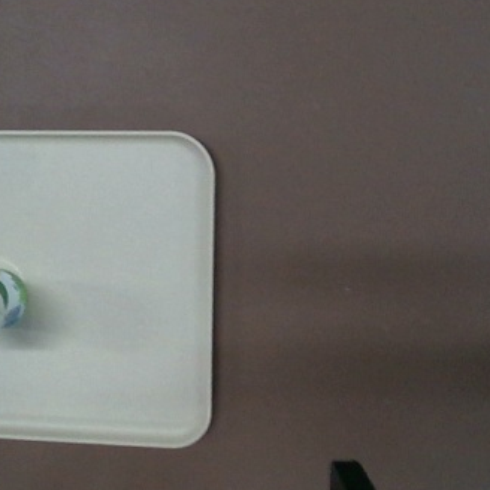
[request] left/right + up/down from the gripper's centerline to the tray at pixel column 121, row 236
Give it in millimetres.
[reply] 57 mm left / 38 mm up.
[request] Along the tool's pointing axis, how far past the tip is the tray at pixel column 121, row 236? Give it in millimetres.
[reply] 326 mm.
